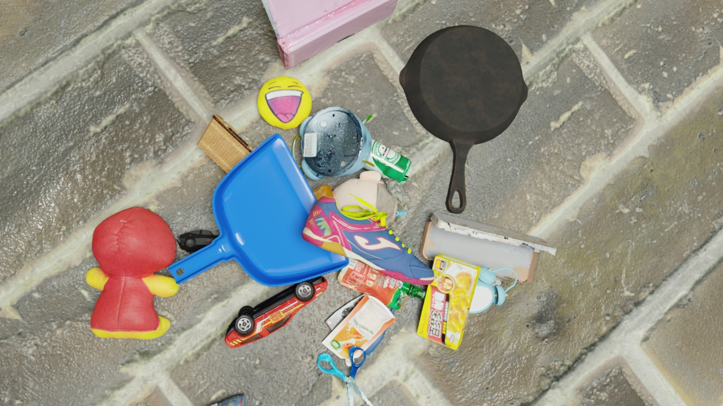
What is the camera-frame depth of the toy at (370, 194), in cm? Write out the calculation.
Edge pixels: (320, 185), (406, 213)
Actual size across the line of sight ≈ 15.7 cm
Size in the image = √((406 - 320)² + (213 - 185)²) = 90 px
Focal length ≈ 520 px
Depth = focal length × actual size / size in the image = 520 × 15.7 / 90 = 90.7 cm
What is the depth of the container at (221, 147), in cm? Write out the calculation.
Edge pixels: (213, 115), (251, 152)
Actual size across the line of sight ≈ 9.1 cm
Size in the image = √((251 - 213)² + (152 - 115)²) = 53 px
Depth = focal length × actual size / size in the image = 520 × 9.1 / 53 = 89.3 cm
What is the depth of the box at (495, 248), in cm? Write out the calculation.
Edge pixels: (426, 222), (554, 254)
Actual size across the line of sight ≈ 23.4 cm
Size in the image = √((554 - 426)² + (254 - 222)²) = 132 px
Depth = focal length × actual size / size in the image = 520 × 23.4 / 132 = 92.2 cm
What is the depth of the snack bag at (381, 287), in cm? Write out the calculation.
Edge pixels: (345, 266), (422, 298)
Actual size across the line of sight ≈ 14.5 cm
Size in the image = √((422 - 345)² + (298 - 266)²) = 83 px
Depth = focal length × actual size / size in the image = 520 × 14.5 / 83 = 90.8 cm
